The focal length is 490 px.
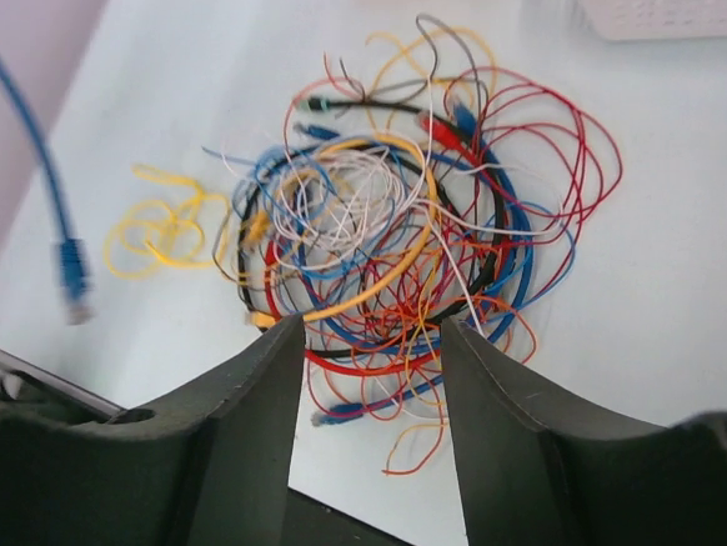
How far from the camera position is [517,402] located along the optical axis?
8.1 centimetres

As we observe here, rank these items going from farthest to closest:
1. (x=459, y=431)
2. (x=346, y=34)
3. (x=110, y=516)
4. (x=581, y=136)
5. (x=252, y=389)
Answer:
(x=346, y=34), (x=581, y=136), (x=459, y=431), (x=252, y=389), (x=110, y=516)

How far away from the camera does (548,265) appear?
1.156 feet

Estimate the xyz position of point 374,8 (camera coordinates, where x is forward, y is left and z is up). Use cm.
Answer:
(49.4, -1.1, 27.0)

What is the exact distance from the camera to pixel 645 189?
33.9 cm

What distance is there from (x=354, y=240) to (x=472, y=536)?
33.1 cm

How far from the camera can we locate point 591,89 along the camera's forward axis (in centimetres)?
37.5

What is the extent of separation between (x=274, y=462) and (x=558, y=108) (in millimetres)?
368

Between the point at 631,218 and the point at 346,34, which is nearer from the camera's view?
the point at 631,218

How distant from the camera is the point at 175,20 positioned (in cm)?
63.8

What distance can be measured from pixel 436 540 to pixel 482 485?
0.284 meters

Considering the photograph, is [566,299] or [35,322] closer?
[566,299]

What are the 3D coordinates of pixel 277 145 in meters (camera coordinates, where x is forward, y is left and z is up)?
(0.498, 0.087, 0.129)

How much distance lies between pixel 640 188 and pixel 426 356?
194 mm

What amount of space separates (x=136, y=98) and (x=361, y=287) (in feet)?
1.421

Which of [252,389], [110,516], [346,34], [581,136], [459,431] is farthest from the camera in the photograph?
[346,34]

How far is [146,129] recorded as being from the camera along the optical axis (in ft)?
1.963

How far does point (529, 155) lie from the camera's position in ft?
1.254

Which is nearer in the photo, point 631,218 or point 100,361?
point 631,218

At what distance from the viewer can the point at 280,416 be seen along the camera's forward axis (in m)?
0.114

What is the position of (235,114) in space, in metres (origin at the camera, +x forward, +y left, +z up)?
(0.537, 0.140, 0.174)

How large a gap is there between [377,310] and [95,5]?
2.342ft

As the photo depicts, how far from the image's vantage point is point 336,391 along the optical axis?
0.396 m
